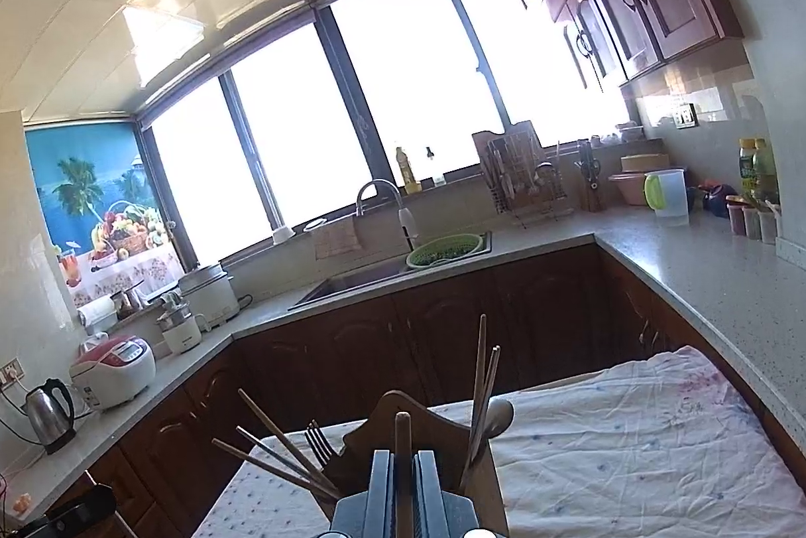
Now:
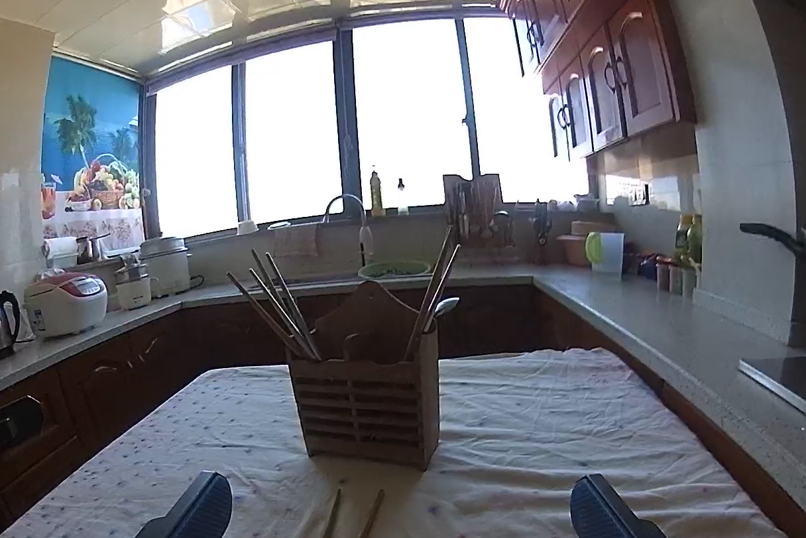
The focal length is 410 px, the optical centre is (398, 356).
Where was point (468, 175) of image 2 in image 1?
[498, 127]
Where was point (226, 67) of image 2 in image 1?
[212, 80]
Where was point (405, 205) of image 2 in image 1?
[439, 173]
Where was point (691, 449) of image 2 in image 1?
[796, 526]
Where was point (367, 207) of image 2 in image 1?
[400, 184]
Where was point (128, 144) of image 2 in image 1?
[138, 184]
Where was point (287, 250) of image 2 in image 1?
[328, 249]
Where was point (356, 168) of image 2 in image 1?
[379, 147]
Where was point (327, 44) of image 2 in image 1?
[309, 27]
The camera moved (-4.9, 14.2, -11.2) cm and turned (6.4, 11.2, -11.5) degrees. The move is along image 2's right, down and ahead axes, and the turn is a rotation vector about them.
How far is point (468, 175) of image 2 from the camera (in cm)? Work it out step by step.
In image 1: (498, 127)
Lens distortion: too large to triangulate
Estimated depth ≈ 199.1 cm
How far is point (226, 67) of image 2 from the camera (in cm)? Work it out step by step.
In image 1: (212, 80)
Lens distortion: too large to triangulate
Estimated depth ≈ 188.5 cm
